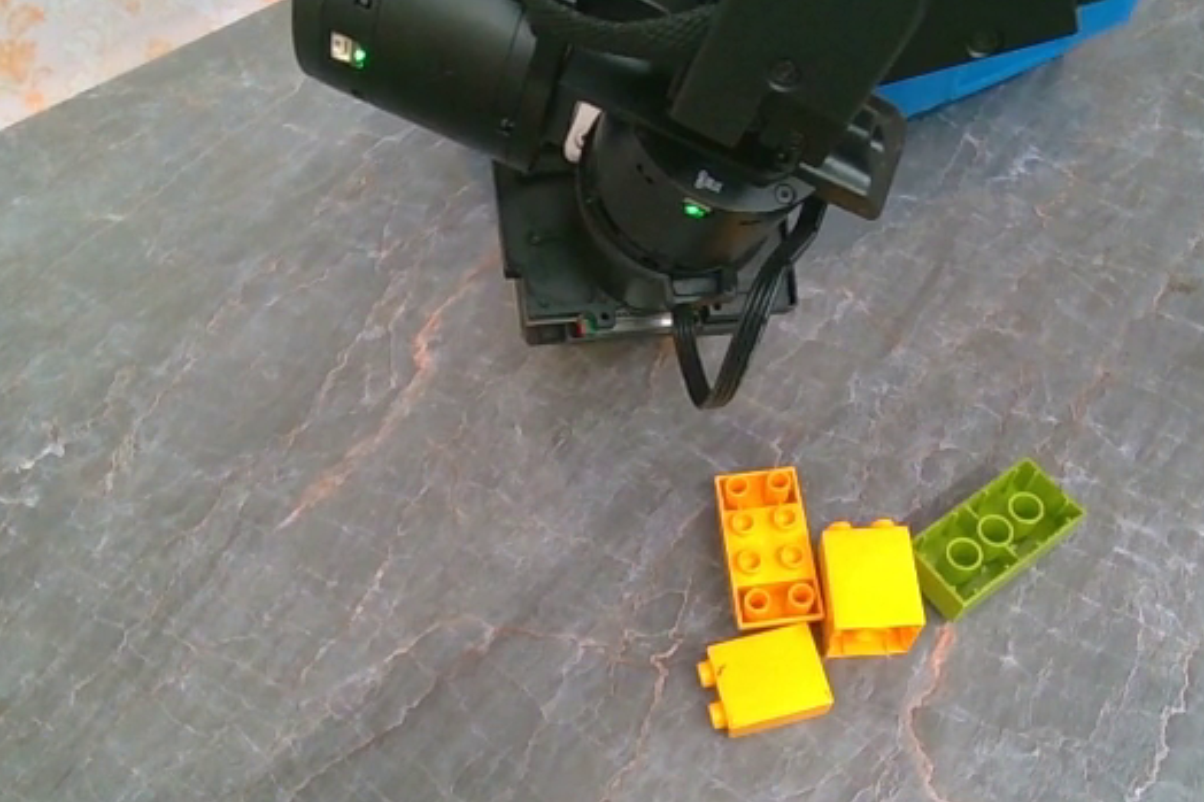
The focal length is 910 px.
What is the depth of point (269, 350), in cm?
41.3
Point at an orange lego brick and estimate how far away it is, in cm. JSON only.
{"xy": [761, 506], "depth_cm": 35.5}
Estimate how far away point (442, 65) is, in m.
0.20
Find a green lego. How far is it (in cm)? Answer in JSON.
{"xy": [1016, 518], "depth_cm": 34.0}
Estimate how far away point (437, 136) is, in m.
0.47
